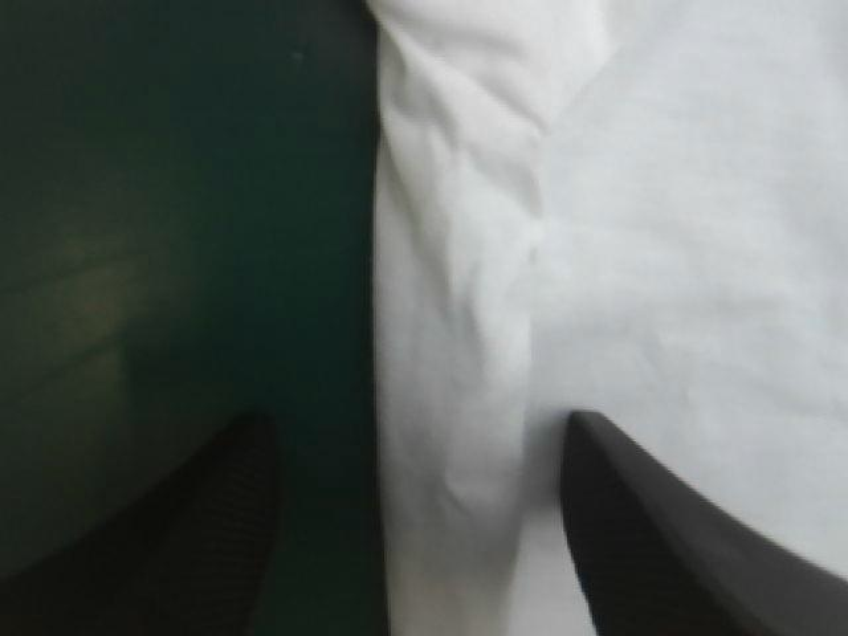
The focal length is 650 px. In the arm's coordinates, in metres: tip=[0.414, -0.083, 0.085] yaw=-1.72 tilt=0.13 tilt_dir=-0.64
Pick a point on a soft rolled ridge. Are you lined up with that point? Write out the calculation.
Soft rolled ridge: at (457, 333)
Where the gripper would land: (427, 457)
Gap right in the picture ≈ 0.005 m
Gap up in the picture ≈ 0.025 m
Picture right, in the arm's axes = (cos(yaw), sin(yaw)) = (cos(-1.72), sin(-1.72)) = (-0.149, -0.989)
Picture up, in the arm's axes = (-sin(yaw), cos(yaw)) = (0.989, -0.149)
Move = gap right × picture right + gap up × picture up = 0.005 × (-0.149, -0.989) + 0.025 × (0.989, -0.149) = (0.024, -0.009) m
Target = tip + move = (0.414, -0.083) + (0.024, -0.009) = (0.438, -0.092) m
Distance to move = √(0.024² + (-0.009)²) = 0.026 m
Lined up (within 0.02 m)? 0.026 ≥ 0.02, so no
